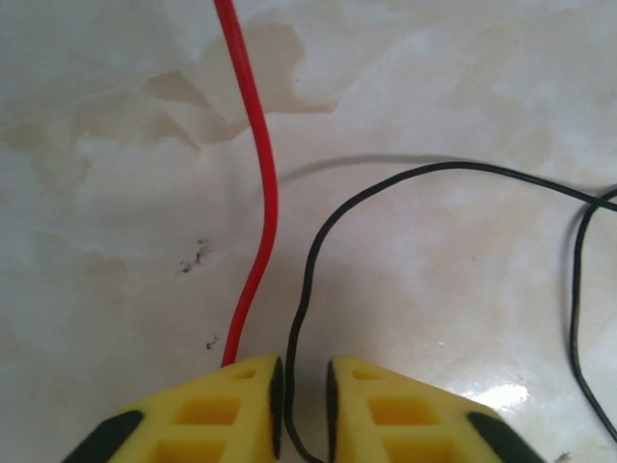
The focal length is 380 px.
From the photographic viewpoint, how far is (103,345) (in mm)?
92

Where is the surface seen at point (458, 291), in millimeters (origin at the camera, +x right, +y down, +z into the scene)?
(41, 15, 98)

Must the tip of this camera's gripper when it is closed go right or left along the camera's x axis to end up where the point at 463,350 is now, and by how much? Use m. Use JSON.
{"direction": "right", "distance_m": 0.041}

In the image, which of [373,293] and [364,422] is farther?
[373,293]

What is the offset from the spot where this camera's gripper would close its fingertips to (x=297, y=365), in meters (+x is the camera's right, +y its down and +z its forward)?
(-0.002, -0.002, 0.001)

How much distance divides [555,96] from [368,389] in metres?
0.09

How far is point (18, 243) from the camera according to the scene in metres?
0.09

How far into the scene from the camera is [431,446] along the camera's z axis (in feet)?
0.20

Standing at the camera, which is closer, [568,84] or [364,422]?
[364,422]

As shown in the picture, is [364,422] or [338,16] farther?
[338,16]

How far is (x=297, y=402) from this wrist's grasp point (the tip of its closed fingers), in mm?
8

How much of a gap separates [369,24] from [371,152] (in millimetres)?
33

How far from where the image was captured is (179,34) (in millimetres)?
93

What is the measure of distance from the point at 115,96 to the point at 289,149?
0.04 metres

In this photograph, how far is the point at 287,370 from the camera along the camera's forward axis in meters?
0.10

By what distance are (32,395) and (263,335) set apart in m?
0.06

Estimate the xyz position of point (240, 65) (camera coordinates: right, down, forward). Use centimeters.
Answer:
(-1.5, -4.2, 9.4)

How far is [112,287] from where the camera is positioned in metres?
0.09

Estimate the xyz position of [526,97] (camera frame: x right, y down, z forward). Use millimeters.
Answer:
(59, -36, 99)

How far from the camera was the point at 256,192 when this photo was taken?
9.4cm

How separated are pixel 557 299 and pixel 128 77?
0.407 ft

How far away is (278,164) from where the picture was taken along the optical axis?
0.311 ft

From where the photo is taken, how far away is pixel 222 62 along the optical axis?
9.4 centimetres

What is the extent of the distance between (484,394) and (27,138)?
0.13 meters
